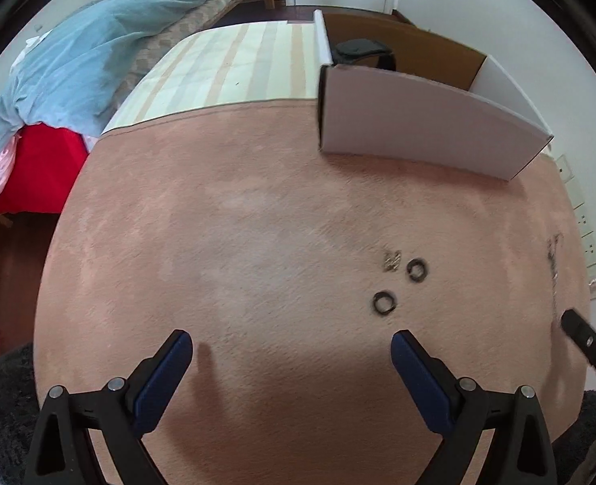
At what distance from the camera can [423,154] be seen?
0.507 feet

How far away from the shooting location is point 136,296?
13.0 cm

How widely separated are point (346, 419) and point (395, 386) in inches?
1.27

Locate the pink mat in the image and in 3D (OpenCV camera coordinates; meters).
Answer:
(248, 227), at (-0.030, -0.009, 0.146)

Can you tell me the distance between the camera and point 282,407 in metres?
0.109

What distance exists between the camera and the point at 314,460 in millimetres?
96

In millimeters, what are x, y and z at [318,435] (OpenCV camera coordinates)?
(12, 102, 102)

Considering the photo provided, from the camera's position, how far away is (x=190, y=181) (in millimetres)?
160

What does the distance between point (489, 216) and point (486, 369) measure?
111 millimetres

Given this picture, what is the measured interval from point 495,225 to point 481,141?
0.065 metres

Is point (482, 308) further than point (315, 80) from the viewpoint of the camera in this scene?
No

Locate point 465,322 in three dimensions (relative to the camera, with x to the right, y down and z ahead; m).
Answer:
(0.105, 0.047, 0.122)

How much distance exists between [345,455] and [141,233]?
7.47 inches

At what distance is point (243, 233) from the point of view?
144mm

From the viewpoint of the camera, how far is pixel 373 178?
158 mm

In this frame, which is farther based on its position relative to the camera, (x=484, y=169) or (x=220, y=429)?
(x=484, y=169)

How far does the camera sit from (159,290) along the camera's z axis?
13.2cm

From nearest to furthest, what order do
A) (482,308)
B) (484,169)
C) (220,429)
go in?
(220,429) → (482,308) → (484,169)
